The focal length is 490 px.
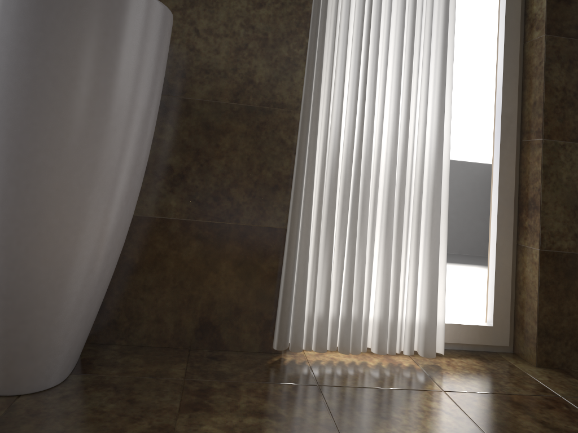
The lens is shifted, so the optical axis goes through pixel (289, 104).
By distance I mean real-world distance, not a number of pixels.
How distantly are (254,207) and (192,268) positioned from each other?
0.25 meters

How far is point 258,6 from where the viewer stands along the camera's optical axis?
1534mm

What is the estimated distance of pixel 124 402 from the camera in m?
1.04

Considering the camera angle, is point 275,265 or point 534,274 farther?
point 534,274

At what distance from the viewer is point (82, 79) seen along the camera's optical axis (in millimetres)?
1024

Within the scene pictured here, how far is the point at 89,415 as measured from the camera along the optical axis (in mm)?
982

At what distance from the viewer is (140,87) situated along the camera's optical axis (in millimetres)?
1129

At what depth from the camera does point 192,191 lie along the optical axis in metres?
1.44

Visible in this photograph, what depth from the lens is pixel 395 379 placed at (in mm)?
1316

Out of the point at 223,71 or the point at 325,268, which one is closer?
the point at 325,268

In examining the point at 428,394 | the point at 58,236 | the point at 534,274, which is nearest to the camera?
the point at 58,236

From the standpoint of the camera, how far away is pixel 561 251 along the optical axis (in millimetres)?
1572

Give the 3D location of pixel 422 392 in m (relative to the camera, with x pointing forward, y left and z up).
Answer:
(1.25, -0.34, -0.74)

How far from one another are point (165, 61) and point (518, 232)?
1311mm

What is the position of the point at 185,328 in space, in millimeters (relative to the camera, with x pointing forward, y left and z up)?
(1390, 293, -640)

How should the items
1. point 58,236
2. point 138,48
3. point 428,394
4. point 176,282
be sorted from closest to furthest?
point 58,236, point 138,48, point 428,394, point 176,282

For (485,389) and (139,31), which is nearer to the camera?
(139,31)

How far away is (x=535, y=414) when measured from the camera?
3.90 ft

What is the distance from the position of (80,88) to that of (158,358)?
2.51ft

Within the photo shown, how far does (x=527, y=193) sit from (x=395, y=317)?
63 cm

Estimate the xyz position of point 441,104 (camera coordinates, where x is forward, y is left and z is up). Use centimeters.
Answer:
(152, -48, 0)

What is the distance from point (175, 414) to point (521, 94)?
4.82ft

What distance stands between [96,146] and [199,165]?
1.44 feet
